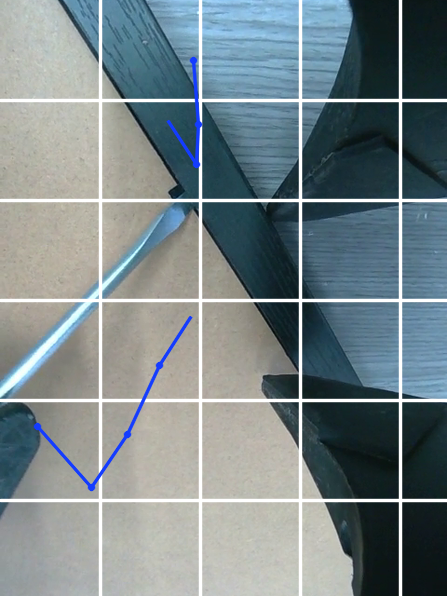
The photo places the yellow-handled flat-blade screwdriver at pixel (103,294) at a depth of 5.2 in.
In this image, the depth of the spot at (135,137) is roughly 4.8 in.
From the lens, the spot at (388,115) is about 2.4 in away.
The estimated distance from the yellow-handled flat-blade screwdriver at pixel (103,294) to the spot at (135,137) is 2.0 in.
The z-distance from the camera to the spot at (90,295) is 5.2 in.
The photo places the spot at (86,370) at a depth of 6.1 in.
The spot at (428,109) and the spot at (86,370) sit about 5.5 in from each other.
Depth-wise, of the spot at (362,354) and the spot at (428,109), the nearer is the spot at (428,109).
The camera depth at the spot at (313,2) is 4.8 in.
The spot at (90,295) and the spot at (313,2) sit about 4.6 in from each other.
